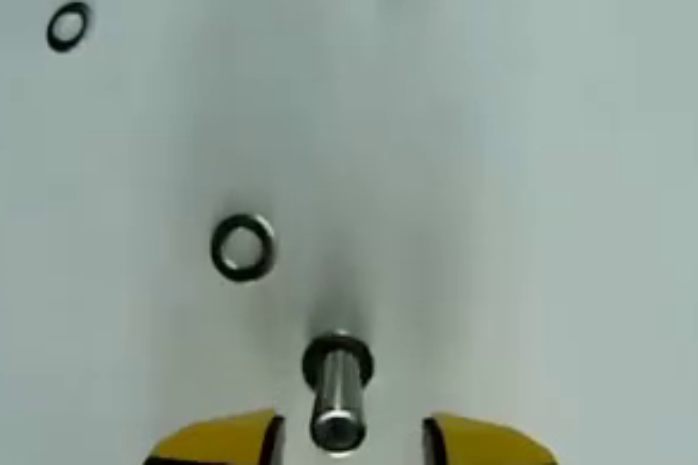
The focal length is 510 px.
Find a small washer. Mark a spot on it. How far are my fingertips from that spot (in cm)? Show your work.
Where the fingertips would meet: at (343, 429), depth ≈ 12.5 cm
Small washer: at (256, 265), depth ≈ 13.9 cm
Ahead = object depth - fingertip depth = 13.9 - 12.5 = 1.4 cm
Right of the fingertips ≈ -2.4 cm
Down from the fingertips ≈ -4.3 cm
Straight-line distance = √(ahead² + right² + down²) = √(1.4² + (-2.4)² + (-4.3)²) = 5.1 cm
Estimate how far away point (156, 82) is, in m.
0.146
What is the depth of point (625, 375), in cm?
13.1
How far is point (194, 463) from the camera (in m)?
0.080
